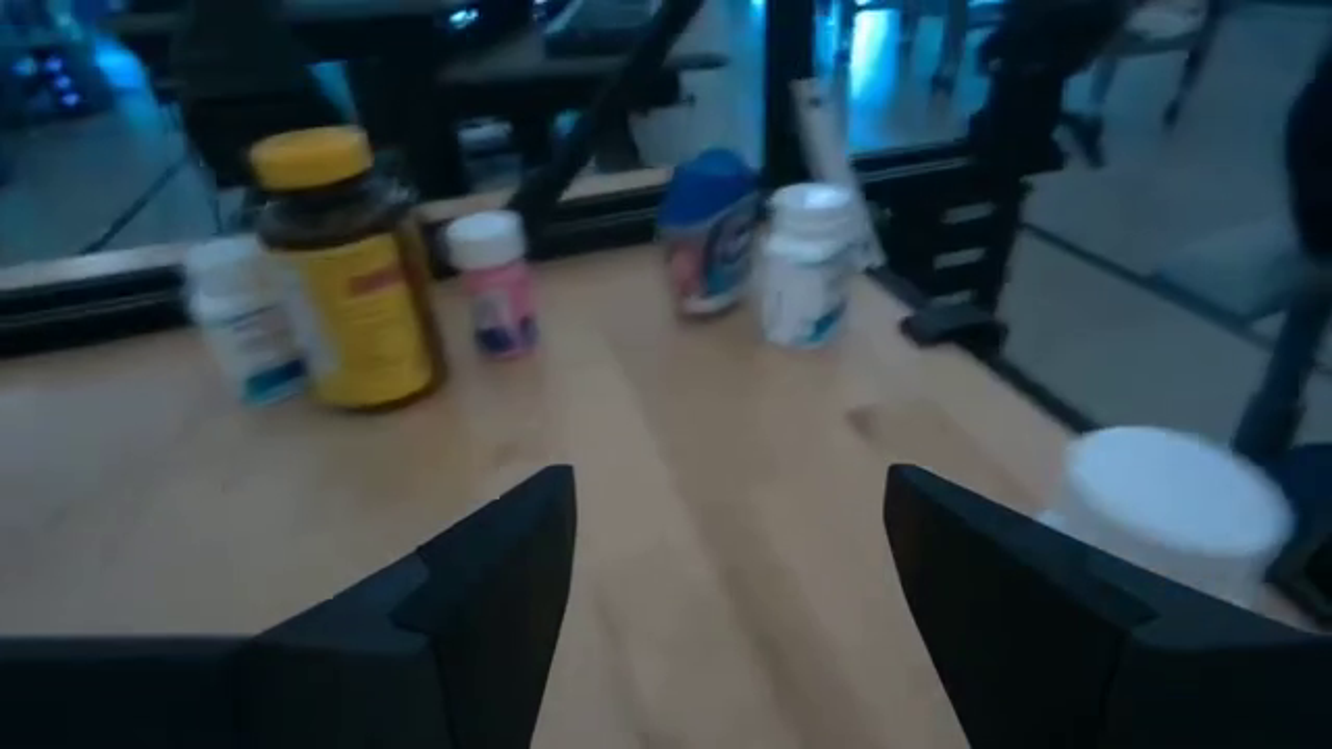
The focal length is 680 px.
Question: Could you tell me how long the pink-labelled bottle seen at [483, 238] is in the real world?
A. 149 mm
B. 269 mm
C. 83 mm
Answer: C

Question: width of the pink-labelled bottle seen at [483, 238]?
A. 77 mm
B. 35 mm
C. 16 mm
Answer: B

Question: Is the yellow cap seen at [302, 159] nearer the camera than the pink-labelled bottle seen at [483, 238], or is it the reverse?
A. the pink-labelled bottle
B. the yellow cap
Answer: B

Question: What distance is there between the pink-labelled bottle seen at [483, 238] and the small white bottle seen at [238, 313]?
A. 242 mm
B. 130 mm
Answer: B

